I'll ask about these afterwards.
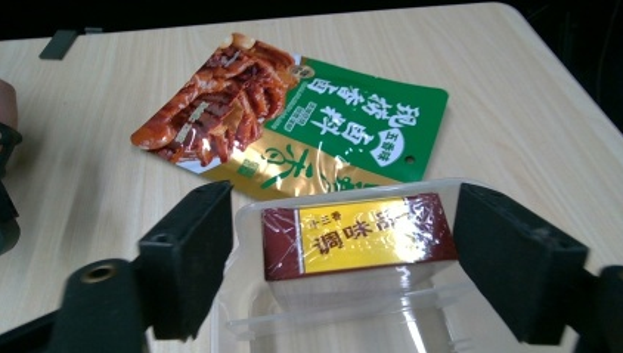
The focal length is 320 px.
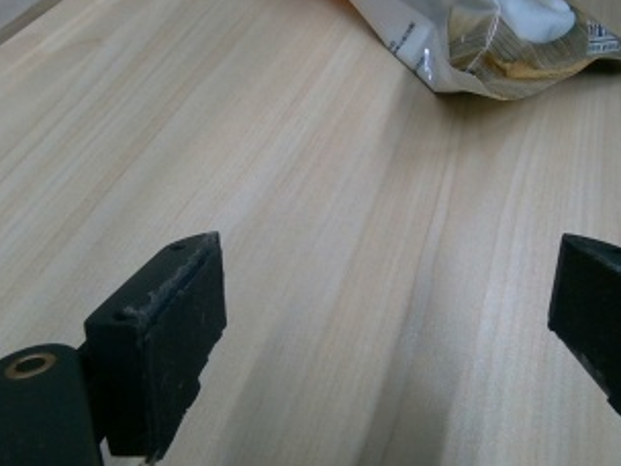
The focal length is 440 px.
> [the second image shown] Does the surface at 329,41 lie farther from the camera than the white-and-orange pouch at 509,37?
yep
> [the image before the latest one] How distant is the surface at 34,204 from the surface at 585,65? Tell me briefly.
Around 51.8 in.
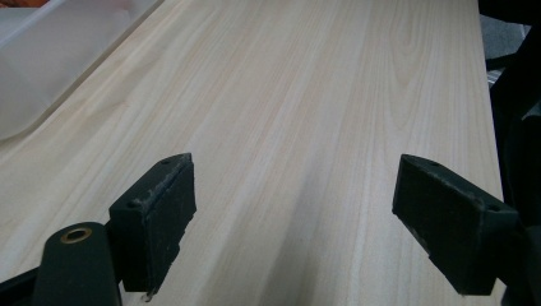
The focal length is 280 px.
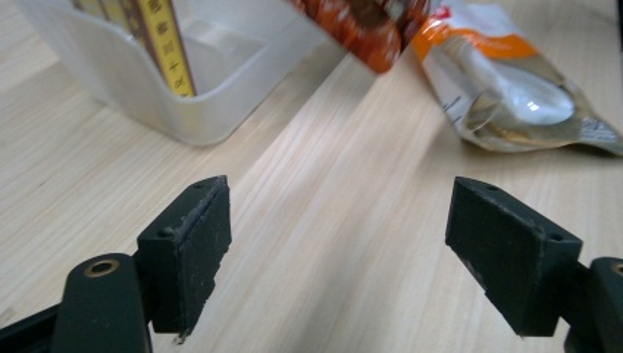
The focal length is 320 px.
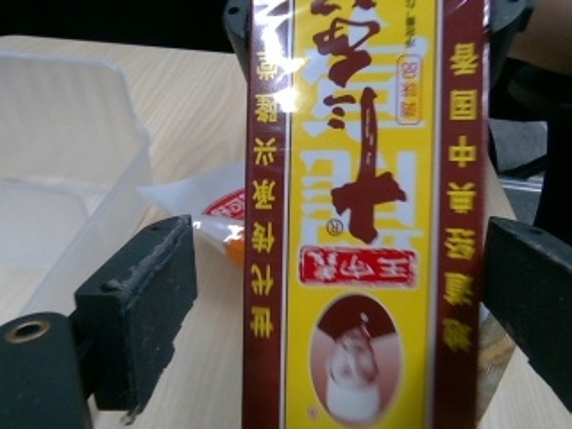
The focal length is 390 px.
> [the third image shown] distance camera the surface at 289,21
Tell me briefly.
Approximately 9.0 in.
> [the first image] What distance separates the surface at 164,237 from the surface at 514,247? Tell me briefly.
It's about 3.0 in.
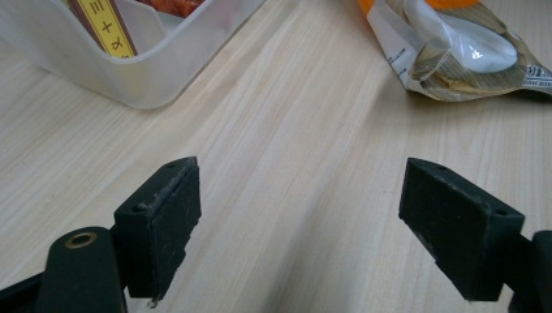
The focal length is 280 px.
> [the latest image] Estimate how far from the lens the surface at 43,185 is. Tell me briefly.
Its depth is about 6.6 in.
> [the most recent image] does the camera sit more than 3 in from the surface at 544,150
yep
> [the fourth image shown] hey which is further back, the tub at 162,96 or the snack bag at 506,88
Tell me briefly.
The snack bag sits farther back.
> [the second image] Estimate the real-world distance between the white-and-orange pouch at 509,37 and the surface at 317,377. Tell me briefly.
~5.5 in
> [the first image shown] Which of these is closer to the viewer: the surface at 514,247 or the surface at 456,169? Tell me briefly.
It's the surface at 514,247.
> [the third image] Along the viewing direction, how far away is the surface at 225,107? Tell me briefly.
About 6.9 in.
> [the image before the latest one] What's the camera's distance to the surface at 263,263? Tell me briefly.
3.6 in, roughly.
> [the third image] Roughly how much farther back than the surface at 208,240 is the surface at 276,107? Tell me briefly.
The surface at 276,107 is farther by 1.8 in.
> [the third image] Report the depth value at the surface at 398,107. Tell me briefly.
Estimated at 7.7 in.
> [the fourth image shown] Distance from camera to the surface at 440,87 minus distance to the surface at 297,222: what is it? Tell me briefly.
That's about 1.9 in.
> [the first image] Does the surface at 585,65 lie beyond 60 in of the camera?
nope
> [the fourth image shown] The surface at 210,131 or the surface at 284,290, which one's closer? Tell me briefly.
The surface at 284,290 is closer.
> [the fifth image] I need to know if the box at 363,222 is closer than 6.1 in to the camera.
yep
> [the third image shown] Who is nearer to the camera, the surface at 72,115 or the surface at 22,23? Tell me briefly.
The surface at 22,23, by the look of it.
